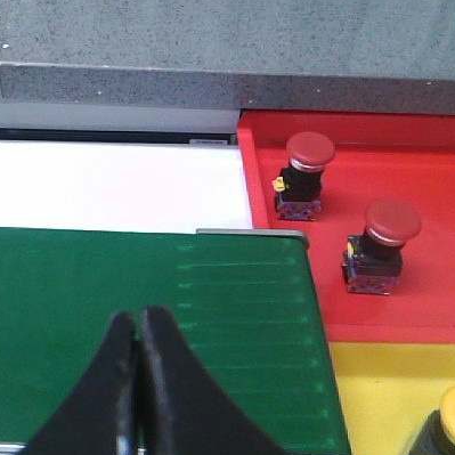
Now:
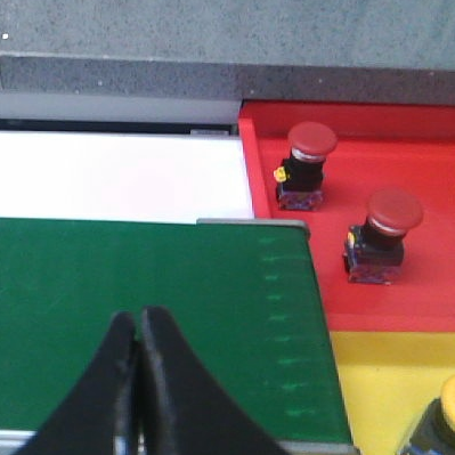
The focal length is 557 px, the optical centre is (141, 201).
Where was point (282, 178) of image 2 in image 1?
[280, 188]
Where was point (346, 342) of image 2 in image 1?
[345, 353]
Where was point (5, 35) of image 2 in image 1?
[5, 45]
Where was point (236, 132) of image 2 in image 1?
[235, 142]
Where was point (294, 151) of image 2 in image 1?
[293, 160]
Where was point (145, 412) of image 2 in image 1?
on the gripper
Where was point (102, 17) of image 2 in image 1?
[101, 27]
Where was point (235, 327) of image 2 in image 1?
[234, 339]
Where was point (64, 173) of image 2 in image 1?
[63, 182]
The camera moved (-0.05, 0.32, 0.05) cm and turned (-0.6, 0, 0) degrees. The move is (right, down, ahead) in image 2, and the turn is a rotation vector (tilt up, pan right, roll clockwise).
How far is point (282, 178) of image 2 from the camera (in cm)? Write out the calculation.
In image 1: (280, 188)
Lens distortion: small
With the camera's turn undone = (280, 188) rotated by (0.6, 0, 0) degrees = (280, 182)
Parallax in y = 182 - 178 = 4 px, too small to triangulate
Estimated depth ≈ 47.0 cm
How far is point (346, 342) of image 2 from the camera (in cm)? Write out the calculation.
In image 1: (345, 353)
Lens distortion: small
With the camera's turn undone = (345, 353) rotated by (0.6, 0, 0) degrees = (344, 347)
Parallax in y = 347 - 342 = 5 px, too small to triangulate
Estimated depth ≈ 38.5 cm
